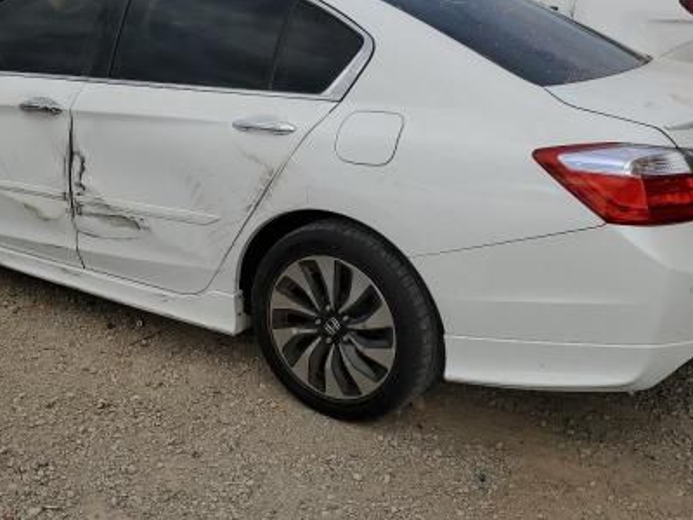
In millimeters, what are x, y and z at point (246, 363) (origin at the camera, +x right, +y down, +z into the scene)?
(-402, 414, 3851)

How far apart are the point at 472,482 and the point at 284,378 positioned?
2.56 feet

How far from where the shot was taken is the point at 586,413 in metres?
3.60

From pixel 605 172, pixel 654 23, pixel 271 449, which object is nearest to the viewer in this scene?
pixel 605 172

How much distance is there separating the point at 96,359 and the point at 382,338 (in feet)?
4.25

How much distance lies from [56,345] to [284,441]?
1.20 metres

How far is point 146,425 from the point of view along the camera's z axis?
337 cm

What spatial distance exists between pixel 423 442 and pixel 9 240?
2.03 meters

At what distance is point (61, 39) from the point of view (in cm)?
392

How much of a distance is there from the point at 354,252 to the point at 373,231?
0.31 feet

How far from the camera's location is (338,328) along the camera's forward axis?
3285 mm

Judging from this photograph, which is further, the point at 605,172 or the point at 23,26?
the point at 23,26

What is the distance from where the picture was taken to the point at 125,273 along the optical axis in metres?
3.77

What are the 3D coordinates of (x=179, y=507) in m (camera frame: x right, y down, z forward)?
(-0.51, 0.75, 2.93)

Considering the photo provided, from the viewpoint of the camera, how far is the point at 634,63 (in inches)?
144

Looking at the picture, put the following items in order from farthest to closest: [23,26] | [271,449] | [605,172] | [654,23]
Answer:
[654,23]
[23,26]
[271,449]
[605,172]

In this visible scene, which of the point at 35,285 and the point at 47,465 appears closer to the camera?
the point at 47,465

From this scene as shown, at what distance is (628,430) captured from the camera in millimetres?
3497

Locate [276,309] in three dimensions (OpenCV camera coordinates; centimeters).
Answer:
(-25, 18, 342)

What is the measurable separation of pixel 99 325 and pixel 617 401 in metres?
2.17

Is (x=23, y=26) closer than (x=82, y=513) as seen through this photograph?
No

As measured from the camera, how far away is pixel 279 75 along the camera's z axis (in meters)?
3.37

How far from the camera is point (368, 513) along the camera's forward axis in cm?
296
